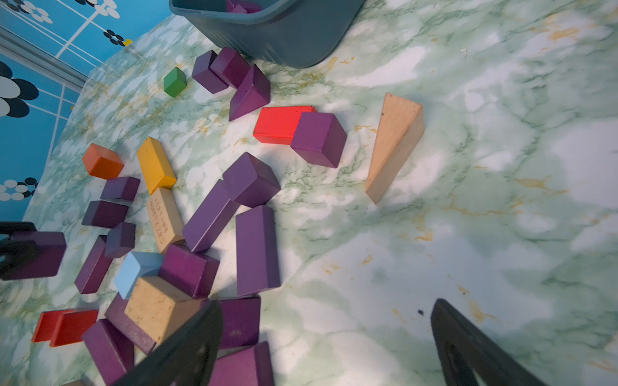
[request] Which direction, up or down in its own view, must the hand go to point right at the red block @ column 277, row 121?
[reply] up
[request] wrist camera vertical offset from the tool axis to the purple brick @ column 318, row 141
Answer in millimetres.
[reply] 48 up
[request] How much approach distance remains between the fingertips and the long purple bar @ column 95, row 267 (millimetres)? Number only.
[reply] 120
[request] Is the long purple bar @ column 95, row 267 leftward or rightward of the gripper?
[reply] left
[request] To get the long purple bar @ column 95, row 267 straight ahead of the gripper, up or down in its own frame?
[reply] down
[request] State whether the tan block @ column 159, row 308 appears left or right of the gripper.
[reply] left
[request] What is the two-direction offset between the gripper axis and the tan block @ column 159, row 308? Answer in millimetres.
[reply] 125 to the left, then 62 down
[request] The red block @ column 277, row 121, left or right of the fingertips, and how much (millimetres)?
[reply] 41 to the left
